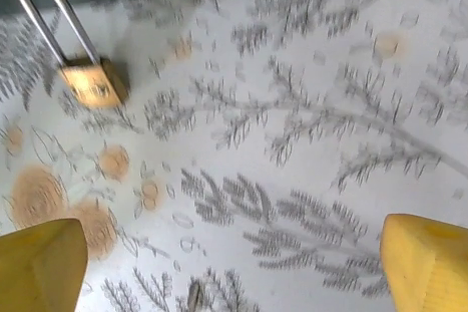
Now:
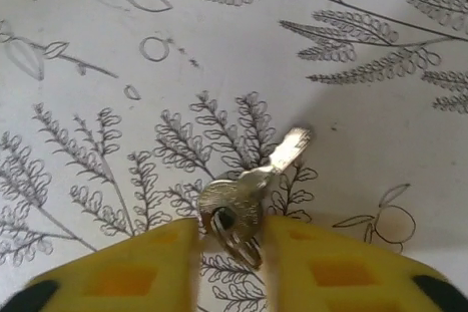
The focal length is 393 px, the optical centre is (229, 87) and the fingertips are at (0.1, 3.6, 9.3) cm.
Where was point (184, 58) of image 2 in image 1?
[200, 250]
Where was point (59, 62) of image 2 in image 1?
[144, 249]
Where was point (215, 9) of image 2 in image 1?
[213, 227]
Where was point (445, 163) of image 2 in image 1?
out of view
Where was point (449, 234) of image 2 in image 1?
out of view
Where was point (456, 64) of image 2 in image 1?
[331, 262]
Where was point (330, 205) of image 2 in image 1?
out of view
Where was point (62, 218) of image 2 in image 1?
out of view
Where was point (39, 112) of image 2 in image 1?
[135, 272]
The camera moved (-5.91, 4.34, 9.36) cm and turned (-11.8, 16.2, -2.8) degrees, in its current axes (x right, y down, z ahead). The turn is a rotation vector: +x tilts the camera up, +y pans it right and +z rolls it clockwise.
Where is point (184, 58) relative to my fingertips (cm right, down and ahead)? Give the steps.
Match in image 1: (200, 250)
Lens distortion: small
Corrected for the turn = (200, 250) rotated by (11.8, -16.2, 2.8) degrees = (82, 164)
Disparity in y = 164 - 58 = 106 px
Pixels from centre = 164 - 87 = 77 px
Depth = (focal length * move down - pixels from centre * move ahead) / disparity = (393 * 4.34 - 77 * 9.36) / 106 = (1705.62 - 720.72) / 106 = 984.9 / 106 = 9.3 cm
Right of the camera = (x - centre x) * depth / focal length = (184 - 229) * 9.3 / 393 = -1.1 cm
Down from the camera = (y - centre y) * depth / focal length = (58 - 87) * 9.3 / 393 = -0.7 cm
From the fingertips = (right, down, depth) - fingertips = (-1.1, -0.7, 9.3) - (0.1, 3.6, 9.3) = (-1.2, -4.3, 0.0) cm
Between the fingers? no
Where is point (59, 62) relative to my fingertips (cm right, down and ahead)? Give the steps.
Match in image 1: (144, 249)
Lens distortion: small
Corrected for the turn = (144, 249) rotated by (11.8, -16.2, 2.8) degrees = (20, 165)
Disparity in y = 165 - 62 = 103 px
Pixels from centre = 165 - 87 = 78 px
Depth = (focal length * move down - pixels from centre * move ahead) / disparity = (393 * 4.34 - 78 * 9.36) / 103 = (1705.62 - 730.08) / 103 = 975.54 / 103 = 9.5 cm
Right of the camera = (x - centre x) * depth / focal length = (59 - 229) * 9.5 / 393 = -4.1 cm
Down from the camera = (y - centre y) * depth / focal length = (62 - 87) * 9.5 / 393 = -0.6 cm
From the fingertips = (right, down, depth) - fingertips = (-4.1, -0.6, 9.5) - (0.1, 3.6, 9.3) = (-4.2, -4.2, 0.2) cm
Between the fingers? no
